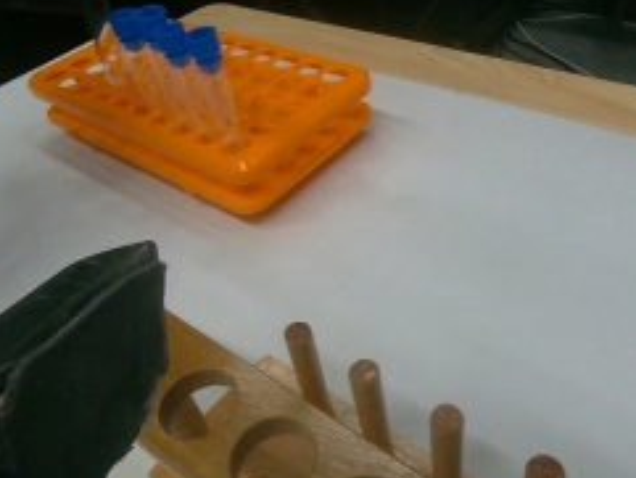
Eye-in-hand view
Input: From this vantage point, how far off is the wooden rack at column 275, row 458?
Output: 6.3 inches.
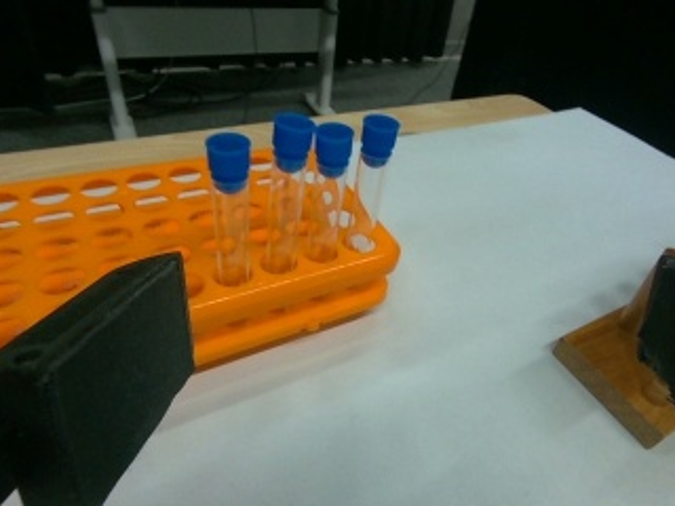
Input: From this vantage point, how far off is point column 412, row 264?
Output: 12.1 inches.
